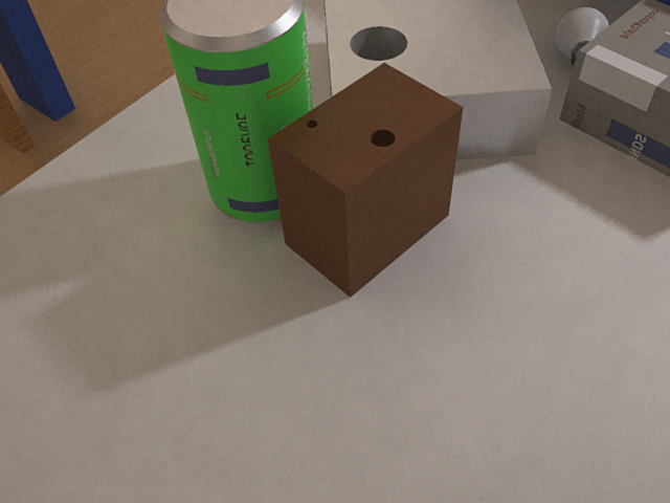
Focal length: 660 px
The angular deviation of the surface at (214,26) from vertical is 90°.
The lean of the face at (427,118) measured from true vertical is 90°.
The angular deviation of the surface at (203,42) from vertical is 45°.
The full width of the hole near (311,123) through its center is 6 mm.
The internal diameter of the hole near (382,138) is 12 mm.
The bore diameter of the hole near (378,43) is 35 mm.
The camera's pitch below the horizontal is 52°.
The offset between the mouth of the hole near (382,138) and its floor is 7 mm.
